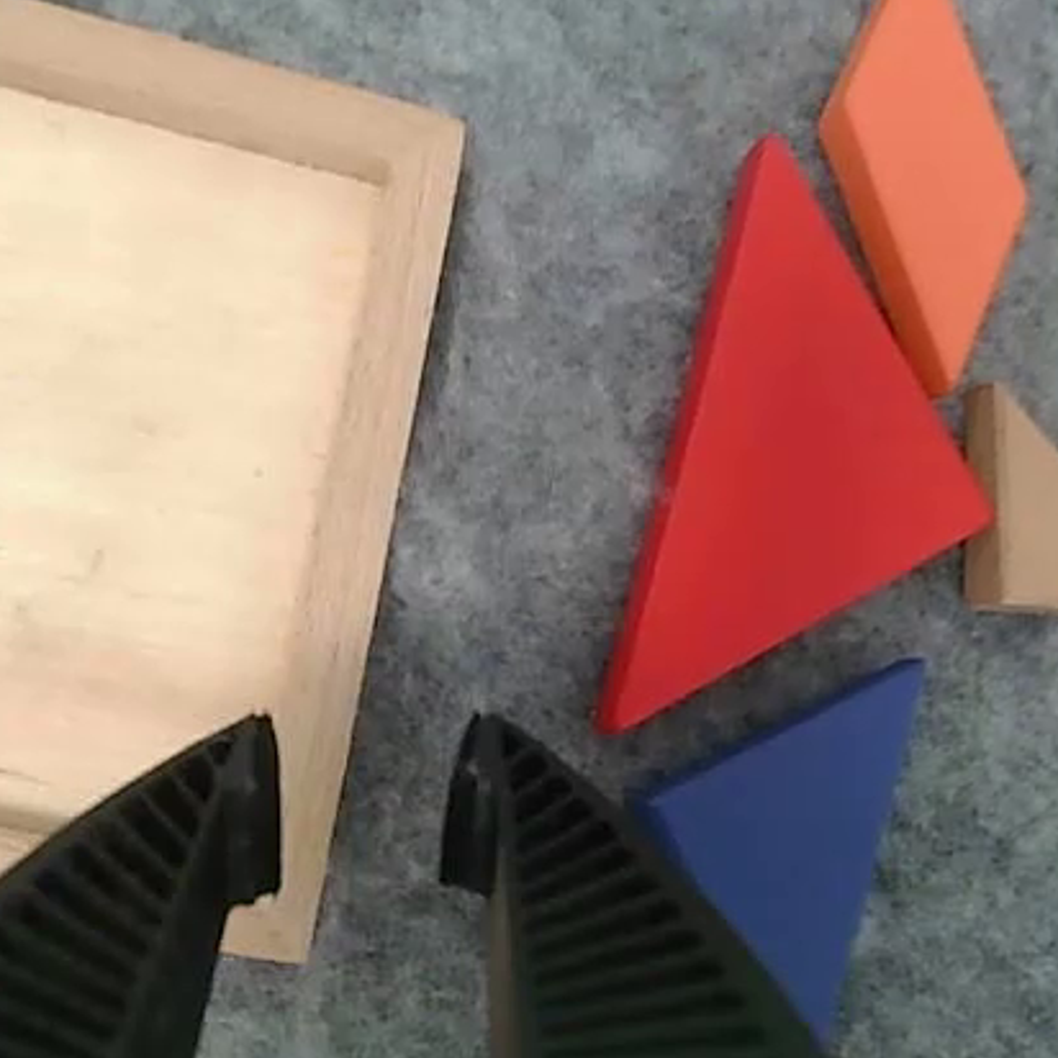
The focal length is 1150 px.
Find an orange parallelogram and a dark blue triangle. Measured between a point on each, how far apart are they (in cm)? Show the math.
Orange parallelogram: at (925, 160), depth ≈ 18.4 cm
Dark blue triangle: at (799, 815), depth ≈ 16.4 cm
Gap in the image plane ≈ 10.3 cm
Depth gap = 18.4 - 16.4 = 2.0 cm
Distance = √(gap in the image plane² + depth gap²) = √(10.3² + 2.0²) = 10.5 cm
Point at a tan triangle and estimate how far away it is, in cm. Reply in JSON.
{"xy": [1051, 520], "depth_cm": 17.7}
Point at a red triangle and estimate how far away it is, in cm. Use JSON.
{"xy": [799, 442], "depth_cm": 17.2}
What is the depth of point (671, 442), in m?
0.177
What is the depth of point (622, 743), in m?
0.171
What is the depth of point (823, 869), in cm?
16.4
